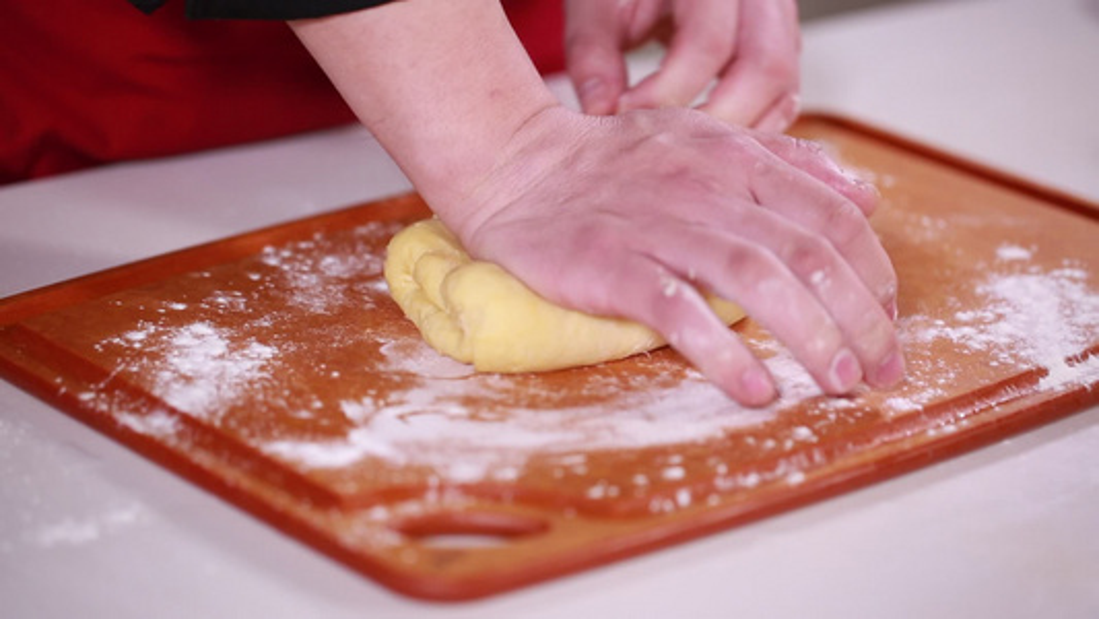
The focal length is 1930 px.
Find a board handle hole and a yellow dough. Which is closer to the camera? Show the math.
Board handle hole: at (469, 529), depth ≈ 72.1 cm
Yellow dough: at (502, 310), depth ≈ 79.9 cm
Depths: 72.1 < 79.9
Closer to the camera: board handle hole
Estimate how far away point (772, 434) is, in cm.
77.1
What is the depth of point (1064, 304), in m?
0.908
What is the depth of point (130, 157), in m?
1.057
